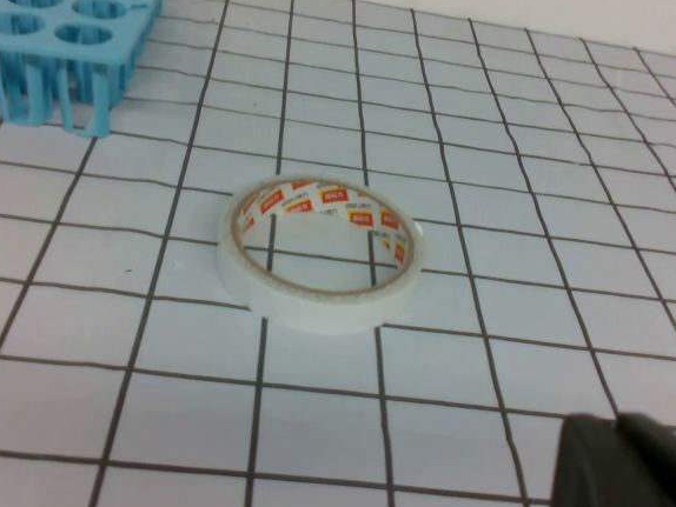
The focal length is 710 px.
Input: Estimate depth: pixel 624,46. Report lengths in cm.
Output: about 63.0 cm
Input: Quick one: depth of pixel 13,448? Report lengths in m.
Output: about 0.226 m
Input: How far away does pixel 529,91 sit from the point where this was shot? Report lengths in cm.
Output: about 52.1 cm
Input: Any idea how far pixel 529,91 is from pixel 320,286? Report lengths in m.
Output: about 0.284 m
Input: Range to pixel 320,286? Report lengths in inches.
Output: about 12.4 in
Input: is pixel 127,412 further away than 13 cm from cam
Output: yes
